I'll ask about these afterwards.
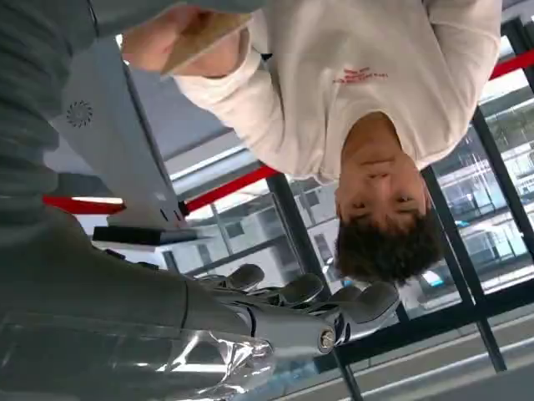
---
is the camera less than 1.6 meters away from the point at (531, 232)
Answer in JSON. {"value": false}
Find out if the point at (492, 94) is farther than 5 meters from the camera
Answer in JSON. {"value": false}
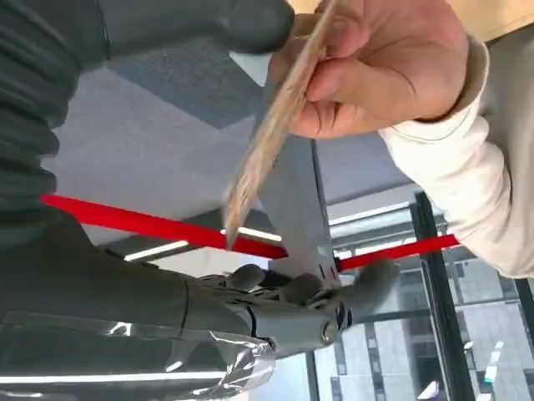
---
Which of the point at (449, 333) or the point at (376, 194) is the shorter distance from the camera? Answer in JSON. {"value": "point at (449, 333)"}
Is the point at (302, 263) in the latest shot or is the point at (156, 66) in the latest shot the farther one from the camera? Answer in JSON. {"value": "point at (156, 66) in the latest shot"}
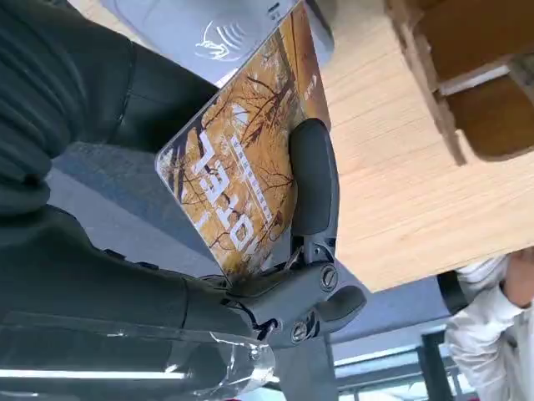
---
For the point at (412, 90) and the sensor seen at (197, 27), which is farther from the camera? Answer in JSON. {"value": "point at (412, 90)"}
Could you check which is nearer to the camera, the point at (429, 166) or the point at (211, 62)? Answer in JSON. {"value": "point at (211, 62)"}
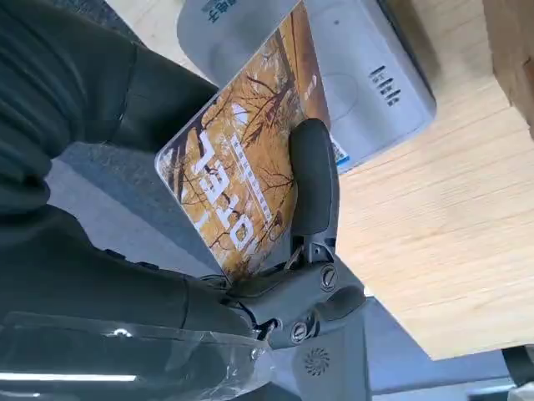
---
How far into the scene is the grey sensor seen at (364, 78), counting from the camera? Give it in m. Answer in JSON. {"value_m": 0.17}
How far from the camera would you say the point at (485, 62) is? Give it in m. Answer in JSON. {"value_m": 0.19}
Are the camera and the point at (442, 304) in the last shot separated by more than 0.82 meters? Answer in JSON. {"value": false}
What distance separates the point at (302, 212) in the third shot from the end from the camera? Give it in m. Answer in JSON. {"value_m": 1.20}
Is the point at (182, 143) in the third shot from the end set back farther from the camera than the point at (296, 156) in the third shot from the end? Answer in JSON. {"value": true}
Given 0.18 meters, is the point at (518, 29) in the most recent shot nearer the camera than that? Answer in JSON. {"value": true}
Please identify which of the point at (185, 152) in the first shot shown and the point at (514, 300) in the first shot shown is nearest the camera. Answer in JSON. {"value": "point at (514, 300) in the first shot shown"}
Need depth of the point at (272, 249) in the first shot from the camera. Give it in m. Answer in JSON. {"value_m": 3.59}
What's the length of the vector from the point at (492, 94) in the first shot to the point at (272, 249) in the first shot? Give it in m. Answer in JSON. {"value_m": 2.47}
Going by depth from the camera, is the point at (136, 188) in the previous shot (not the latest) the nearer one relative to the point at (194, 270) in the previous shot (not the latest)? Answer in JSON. {"value": true}
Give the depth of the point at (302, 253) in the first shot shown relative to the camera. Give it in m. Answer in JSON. {"value_m": 3.40}
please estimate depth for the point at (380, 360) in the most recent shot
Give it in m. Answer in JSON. {"value_m": 2.53}
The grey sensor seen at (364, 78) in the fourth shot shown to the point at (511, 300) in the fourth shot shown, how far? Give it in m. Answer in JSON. {"value_m": 0.35}
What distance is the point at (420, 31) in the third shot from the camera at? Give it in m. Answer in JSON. {"value_m": 0.12}
